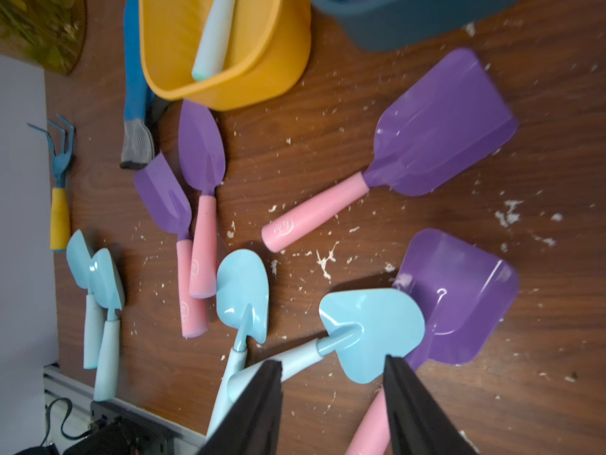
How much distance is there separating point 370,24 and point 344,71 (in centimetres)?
6.3

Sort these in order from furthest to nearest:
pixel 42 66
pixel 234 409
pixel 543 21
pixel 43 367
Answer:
pixel 43 367 > pixel 42 66 > pixel 543 21 > pixel 234 409

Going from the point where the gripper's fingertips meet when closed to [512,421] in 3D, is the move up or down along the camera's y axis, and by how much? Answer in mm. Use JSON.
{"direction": "down", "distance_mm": 75}

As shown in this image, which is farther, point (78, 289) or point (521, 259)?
point (78, 289)

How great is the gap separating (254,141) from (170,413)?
35.2 centimetres

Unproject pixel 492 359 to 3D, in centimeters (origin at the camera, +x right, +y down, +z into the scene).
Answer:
(13.7, 8.9, 17.4)

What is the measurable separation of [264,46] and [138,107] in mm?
263

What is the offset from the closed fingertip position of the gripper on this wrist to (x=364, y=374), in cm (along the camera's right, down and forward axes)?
(4.6, 6.6, 12.1)

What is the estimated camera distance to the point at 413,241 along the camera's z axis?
177 mm

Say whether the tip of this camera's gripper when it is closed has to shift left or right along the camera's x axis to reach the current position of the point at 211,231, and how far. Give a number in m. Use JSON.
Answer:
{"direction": "left", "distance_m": 0.111}

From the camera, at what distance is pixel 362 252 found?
0.224 meters

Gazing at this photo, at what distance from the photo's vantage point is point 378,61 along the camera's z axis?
8.49 inches

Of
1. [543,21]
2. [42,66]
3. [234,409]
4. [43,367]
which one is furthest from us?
[43,367]

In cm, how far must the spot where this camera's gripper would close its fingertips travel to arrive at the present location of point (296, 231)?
14.8

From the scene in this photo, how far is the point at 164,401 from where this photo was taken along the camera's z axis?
36.2 cm

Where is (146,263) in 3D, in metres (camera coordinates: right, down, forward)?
(-0.227, 0.049, 0.391)

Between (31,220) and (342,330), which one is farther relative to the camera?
(31,220)

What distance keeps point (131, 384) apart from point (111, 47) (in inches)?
20.07

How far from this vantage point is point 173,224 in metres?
0.344

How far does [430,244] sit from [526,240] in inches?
2.52

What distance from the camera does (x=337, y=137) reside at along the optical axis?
236 millimetres

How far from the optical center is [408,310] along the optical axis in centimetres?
18.7

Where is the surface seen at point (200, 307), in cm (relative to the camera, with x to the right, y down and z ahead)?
(-11.6, 8.5, 30.2)

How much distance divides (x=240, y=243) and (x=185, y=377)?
0.188m

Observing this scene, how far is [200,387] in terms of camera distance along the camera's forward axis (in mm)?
326

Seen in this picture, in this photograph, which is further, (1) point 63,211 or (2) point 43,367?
(2) point 43,367

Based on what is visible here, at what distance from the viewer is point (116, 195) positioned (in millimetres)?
440
